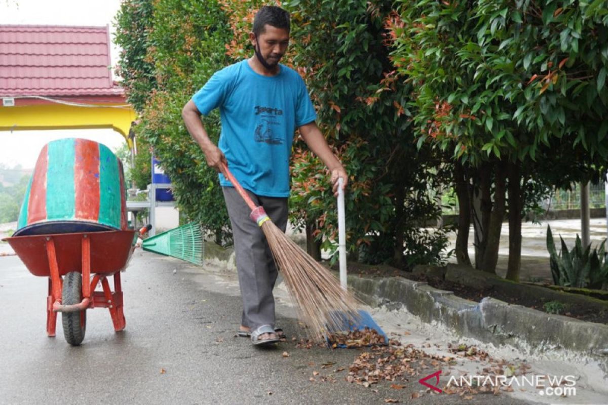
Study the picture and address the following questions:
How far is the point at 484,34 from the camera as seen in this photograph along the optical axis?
146 inches

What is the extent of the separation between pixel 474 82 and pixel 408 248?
348 centimetres

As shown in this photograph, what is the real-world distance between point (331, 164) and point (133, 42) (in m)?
9.19

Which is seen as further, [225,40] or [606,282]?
[225,40]

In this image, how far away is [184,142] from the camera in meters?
9.39

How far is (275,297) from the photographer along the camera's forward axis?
7.18 metres

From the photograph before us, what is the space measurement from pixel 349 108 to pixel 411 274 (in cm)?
172

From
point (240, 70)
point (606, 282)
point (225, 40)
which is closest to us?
point (240, 70)

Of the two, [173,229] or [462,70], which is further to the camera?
[173,229]

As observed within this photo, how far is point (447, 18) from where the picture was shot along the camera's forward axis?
4145 mm

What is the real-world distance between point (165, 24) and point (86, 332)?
18.1 feet

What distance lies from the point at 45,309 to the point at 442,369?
13.8ft

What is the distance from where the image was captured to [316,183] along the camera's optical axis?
5898 mm

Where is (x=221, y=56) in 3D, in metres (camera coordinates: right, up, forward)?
(-0.90, 1.60, 8.23)

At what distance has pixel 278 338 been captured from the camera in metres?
4.69

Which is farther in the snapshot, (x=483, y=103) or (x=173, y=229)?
(x=173, y=229)

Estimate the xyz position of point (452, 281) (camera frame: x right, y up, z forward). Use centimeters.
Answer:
(128, -68, 648)

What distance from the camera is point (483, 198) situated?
686 centimetres

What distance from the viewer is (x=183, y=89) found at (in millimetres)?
9320

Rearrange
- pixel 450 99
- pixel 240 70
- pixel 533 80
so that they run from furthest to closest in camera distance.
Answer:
pixel 240 70 > pixel 450 99 > pixel 533 80

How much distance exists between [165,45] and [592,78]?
757 centimetres

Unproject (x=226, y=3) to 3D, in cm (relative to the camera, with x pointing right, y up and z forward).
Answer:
(-74, 188, 709)

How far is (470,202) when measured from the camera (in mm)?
7047
